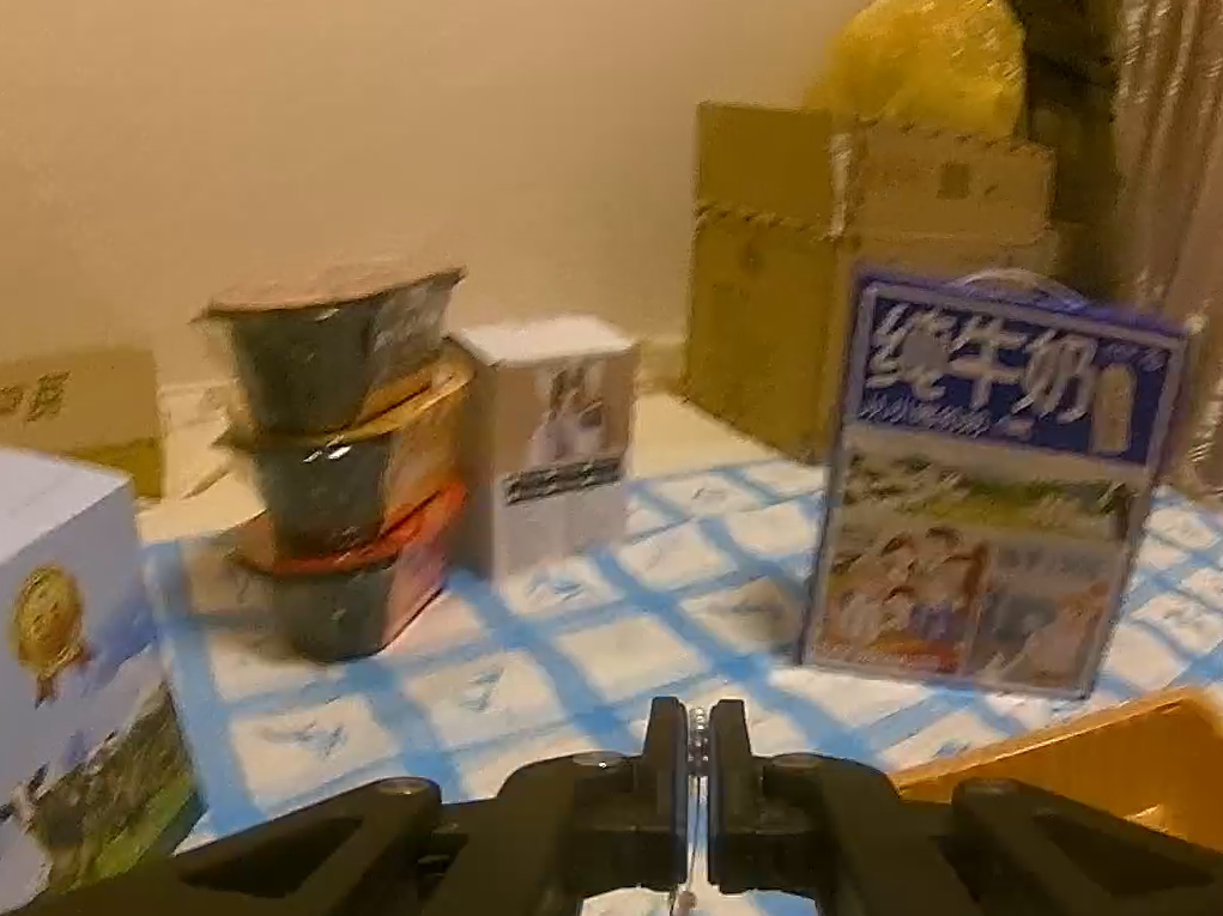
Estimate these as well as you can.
**What distance is the yellow tray at (x=1162, y=759) from the camera at? Roughly is fine.**
43 centimeters

**Give me the range from the camera to the small white box at (x=550, y=408). Roughly is fine.**
67 centimeters

